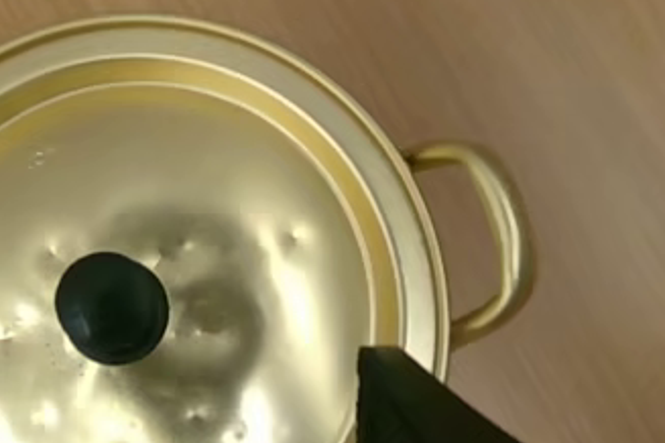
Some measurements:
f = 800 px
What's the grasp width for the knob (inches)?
1.1
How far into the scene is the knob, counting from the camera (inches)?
7.2
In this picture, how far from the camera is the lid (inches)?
8.3
